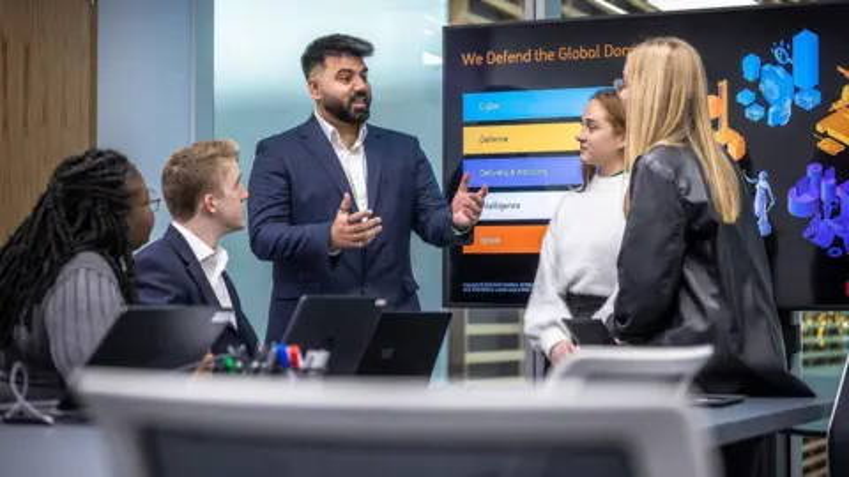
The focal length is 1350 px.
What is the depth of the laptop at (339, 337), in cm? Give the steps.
Endpoints: (283, 335), (373, 334)
Physical span ≈ 18.8 cm
Apparent span = √((373 - 283)² + (335 - 334)²) = 90 px
Depth = focal length · physical span / apparent span = 1350 · 18.8 / 90 = 282.0 cm
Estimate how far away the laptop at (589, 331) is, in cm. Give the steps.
Endpoints: (562, 321), (616, 343)
Physical span ≈ 13.0 cm
Apparent span = √((616 - 562)² + (343 - 321)²) = 58 px
Depth = focal length · physical span / apparent span = 1350 · 13.0 / 58 = 302.6 cm
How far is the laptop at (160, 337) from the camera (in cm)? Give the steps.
Endpoints: (87, 364), (232, 312)
Physical span ≈ 29.2 cm
Apparent span = √((232 - 87)² + (364 - 312)²) = 154 px
Depth = focal length · physical span / apparent span = 1350 · 29.2 / 154 = 256.0 cm
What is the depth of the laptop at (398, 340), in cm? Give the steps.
Endpoints: (356, 373), (451, 314)
Physical span ≈ 24.9 cm
Apparent span = √((451 - 356)² + (373 - 314)²) = 112 px
Depth = focal length · physical span / apparent span = 1350 · 24.9 / 112 = 300.1 cm
